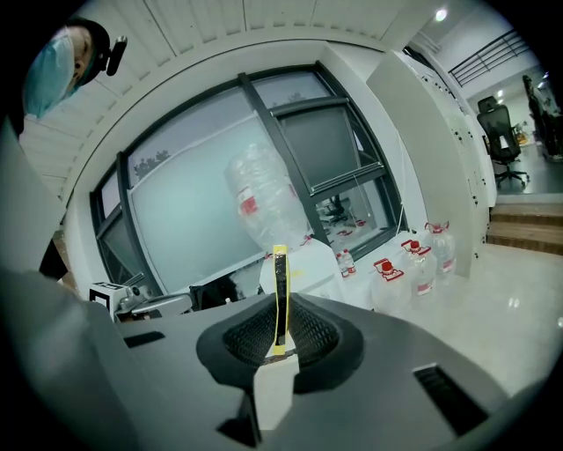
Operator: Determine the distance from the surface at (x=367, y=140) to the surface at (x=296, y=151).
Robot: 0.721 m
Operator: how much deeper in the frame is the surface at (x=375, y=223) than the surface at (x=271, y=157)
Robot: 0.887 m
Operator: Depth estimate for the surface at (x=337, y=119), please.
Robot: 1.034 m
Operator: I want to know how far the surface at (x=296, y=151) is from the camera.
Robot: 1.014 m
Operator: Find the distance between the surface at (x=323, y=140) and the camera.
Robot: 1.036 m
